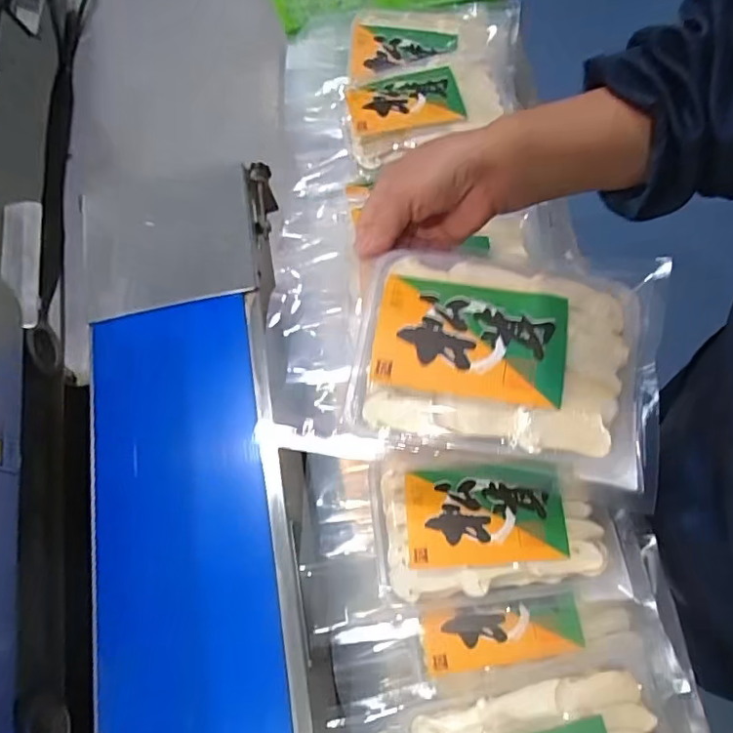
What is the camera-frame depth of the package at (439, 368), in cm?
36.5
